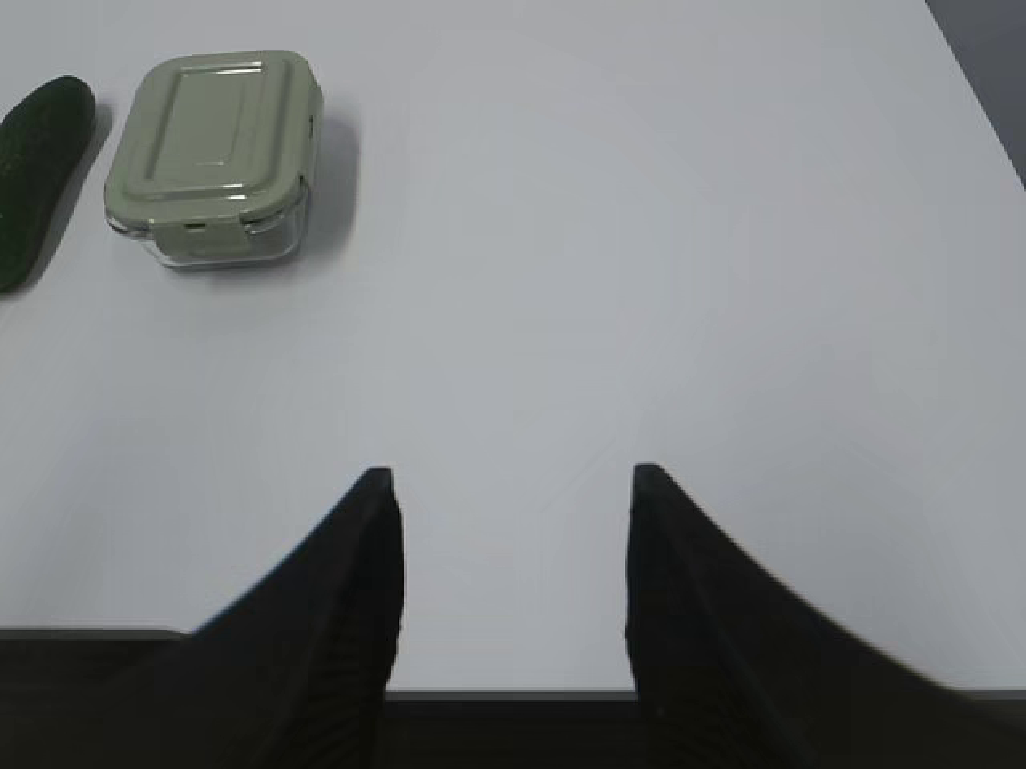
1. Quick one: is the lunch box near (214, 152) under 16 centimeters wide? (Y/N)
Y
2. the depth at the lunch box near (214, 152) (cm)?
It's roughly 41.7 centimeters from the lens.
